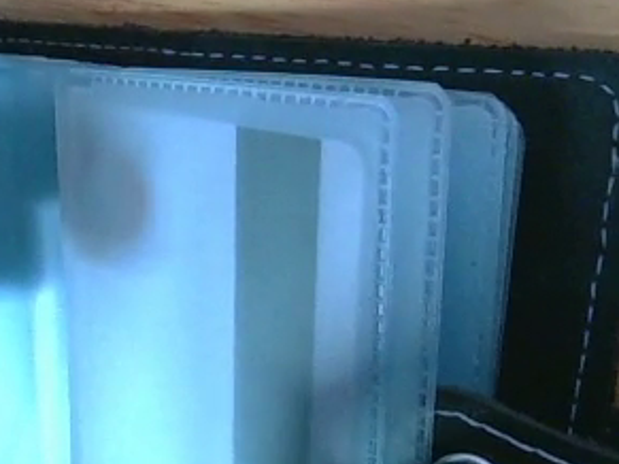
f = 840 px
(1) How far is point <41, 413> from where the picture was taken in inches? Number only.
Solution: 5.4
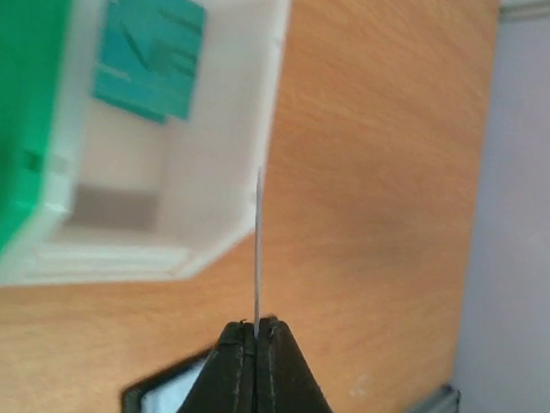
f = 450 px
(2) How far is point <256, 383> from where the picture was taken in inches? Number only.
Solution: 2.9
